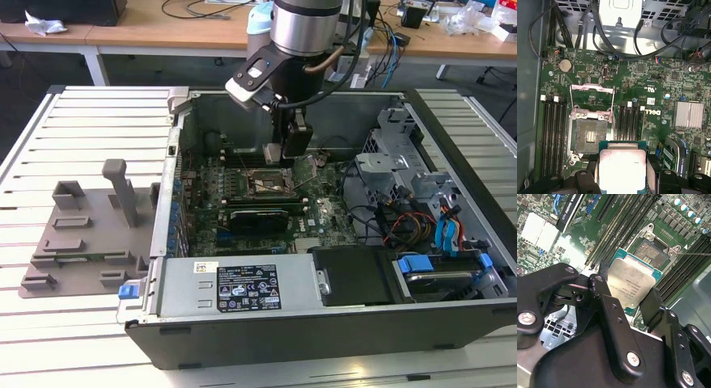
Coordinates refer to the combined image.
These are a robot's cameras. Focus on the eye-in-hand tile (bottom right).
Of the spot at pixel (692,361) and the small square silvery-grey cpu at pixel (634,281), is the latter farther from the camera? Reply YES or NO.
YES.

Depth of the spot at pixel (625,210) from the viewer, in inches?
Approximately 8.8 in.

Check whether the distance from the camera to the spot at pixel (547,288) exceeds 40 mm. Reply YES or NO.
YES.

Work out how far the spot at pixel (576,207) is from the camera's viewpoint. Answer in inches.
Approximately 6.4 in.

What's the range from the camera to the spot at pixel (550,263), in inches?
Approximately 10.5 in.

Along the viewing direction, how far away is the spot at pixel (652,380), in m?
Approximately 0.065 m.

